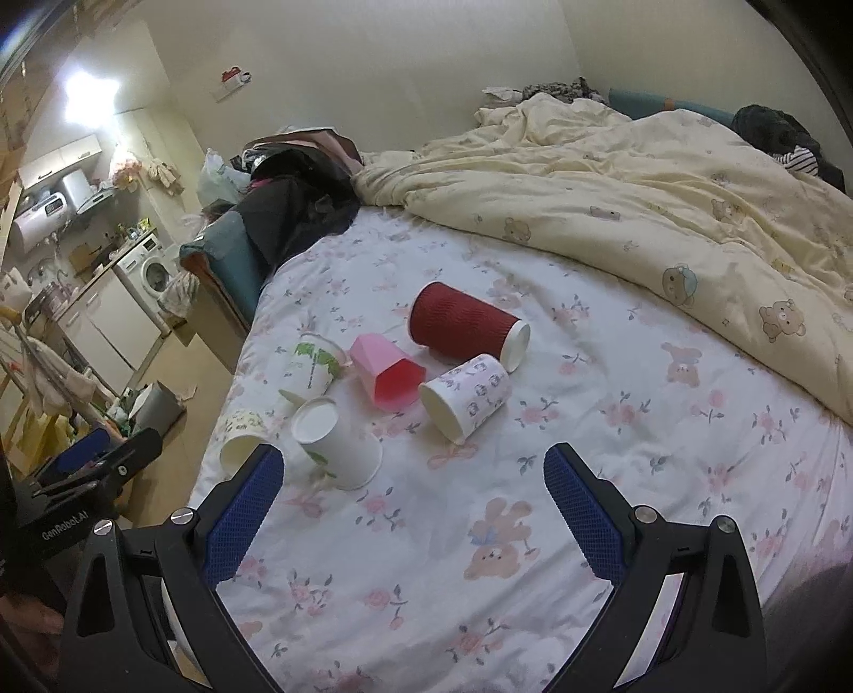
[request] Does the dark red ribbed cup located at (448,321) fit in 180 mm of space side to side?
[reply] yes
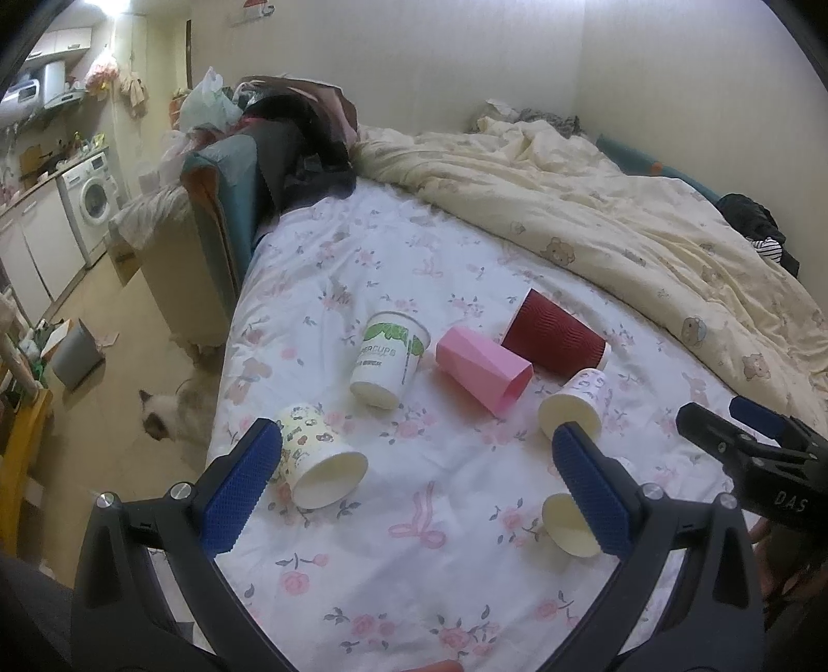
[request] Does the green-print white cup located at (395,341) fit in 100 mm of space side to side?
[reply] yes
